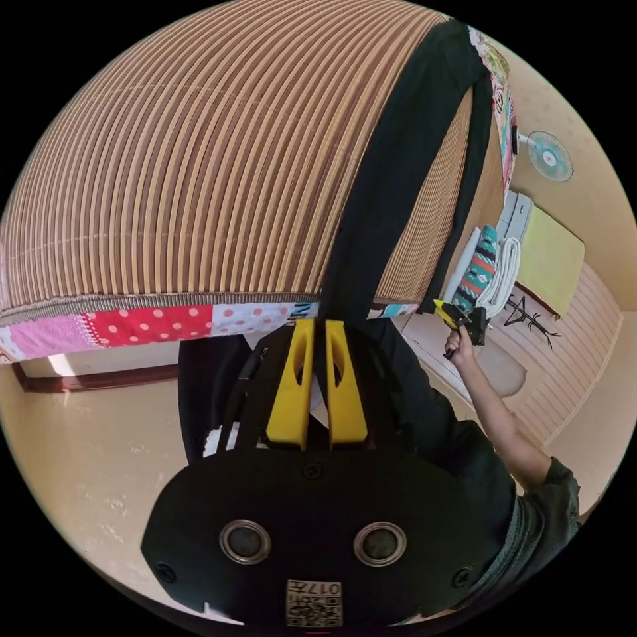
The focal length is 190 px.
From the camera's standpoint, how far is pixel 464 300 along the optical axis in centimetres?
59.8

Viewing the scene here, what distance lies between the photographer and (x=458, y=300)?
61.9 cm

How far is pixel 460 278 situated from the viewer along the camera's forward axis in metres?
0.590
